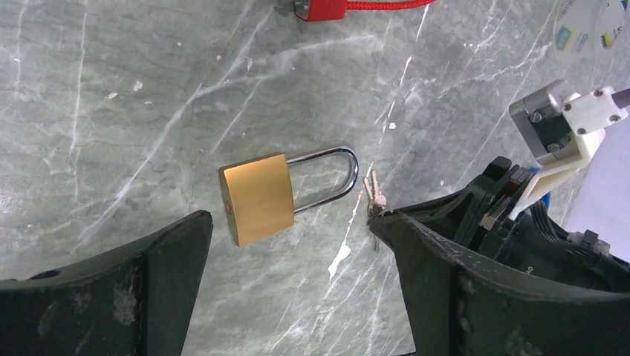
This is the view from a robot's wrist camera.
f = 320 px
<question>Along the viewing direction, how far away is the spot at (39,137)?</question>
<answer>~15.7 centimetres</answer>
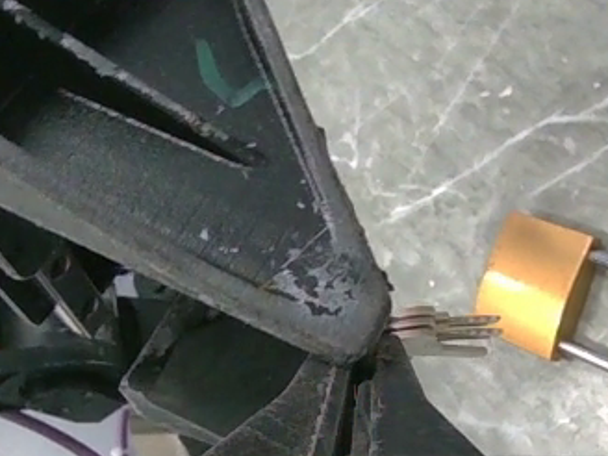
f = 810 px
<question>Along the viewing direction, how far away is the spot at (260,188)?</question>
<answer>~13.1 centimetres</answer>
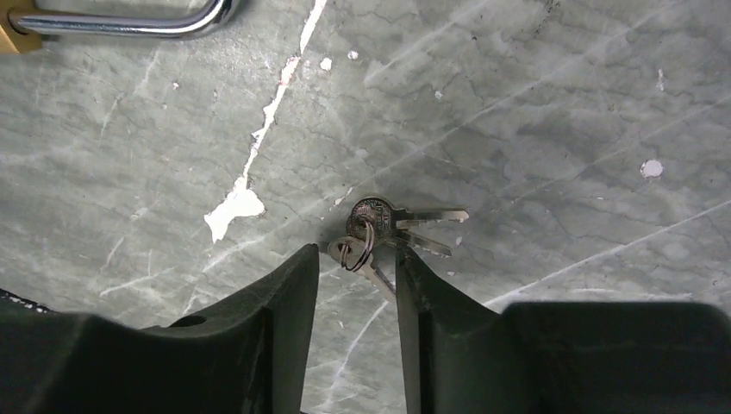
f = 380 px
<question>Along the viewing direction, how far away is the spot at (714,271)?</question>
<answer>~14.3 centimetres</answer>
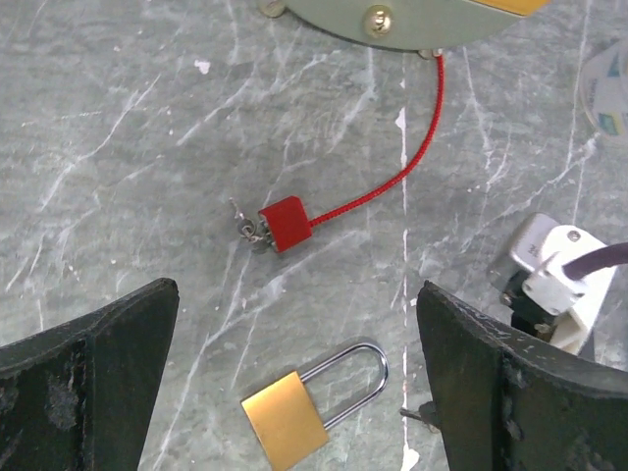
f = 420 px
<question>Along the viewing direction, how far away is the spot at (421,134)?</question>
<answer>~39.2 centimetres</answer>
